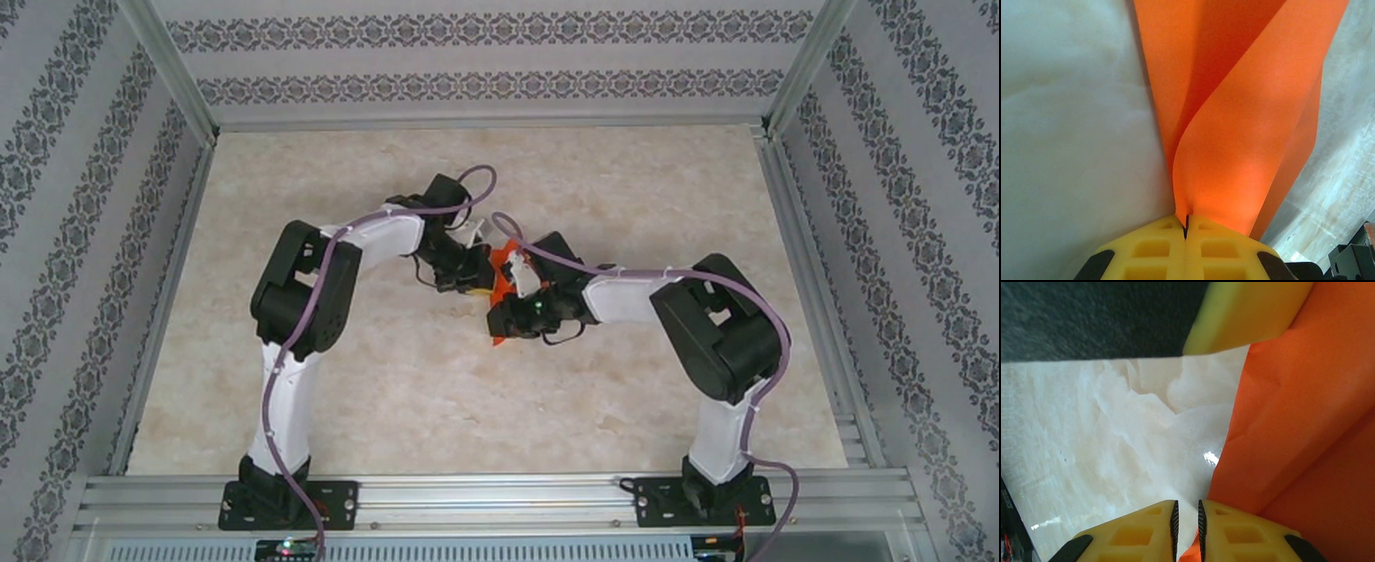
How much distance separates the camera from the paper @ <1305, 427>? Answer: about 6.6 cm
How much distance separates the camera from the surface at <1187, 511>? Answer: about 10.3 cm
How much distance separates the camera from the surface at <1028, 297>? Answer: about 3.2 cm
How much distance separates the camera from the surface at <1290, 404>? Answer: about 6.8 cm
